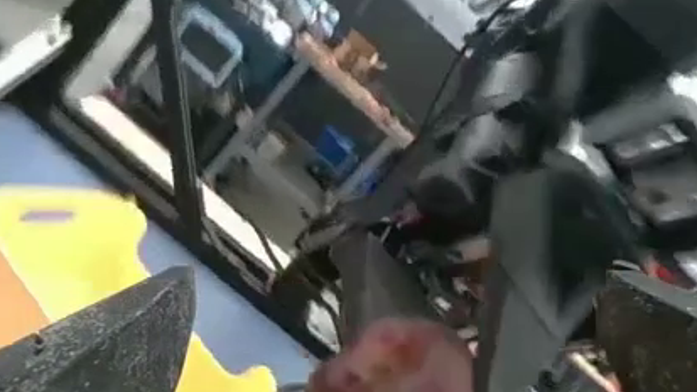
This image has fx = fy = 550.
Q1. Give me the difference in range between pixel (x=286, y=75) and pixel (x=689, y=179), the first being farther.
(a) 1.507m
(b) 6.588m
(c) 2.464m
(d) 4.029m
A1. c

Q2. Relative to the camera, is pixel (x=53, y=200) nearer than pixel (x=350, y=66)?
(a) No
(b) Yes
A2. b

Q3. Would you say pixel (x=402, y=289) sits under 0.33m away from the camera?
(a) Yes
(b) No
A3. a

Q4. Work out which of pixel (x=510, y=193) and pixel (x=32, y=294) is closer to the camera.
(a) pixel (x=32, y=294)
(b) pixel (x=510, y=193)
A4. b

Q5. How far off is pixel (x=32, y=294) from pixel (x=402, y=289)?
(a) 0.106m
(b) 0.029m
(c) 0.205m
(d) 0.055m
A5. c

